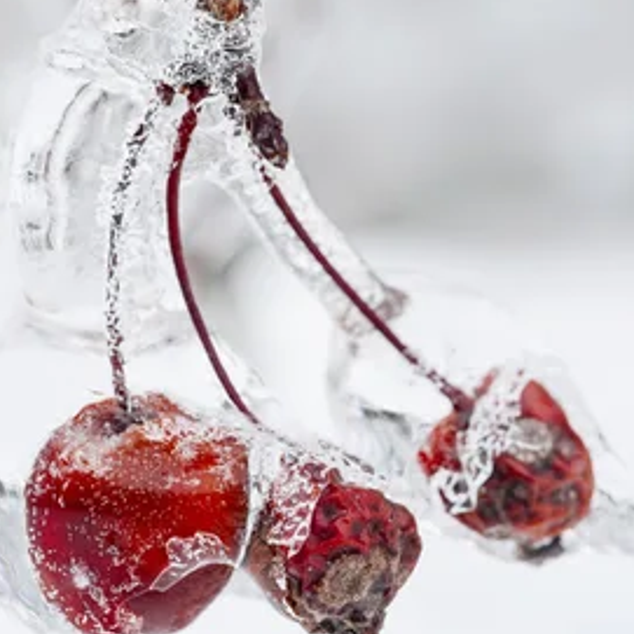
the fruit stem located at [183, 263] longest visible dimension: 0.021 m.
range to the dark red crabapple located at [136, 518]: 0.134 m.
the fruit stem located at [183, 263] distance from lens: 0.140 m.
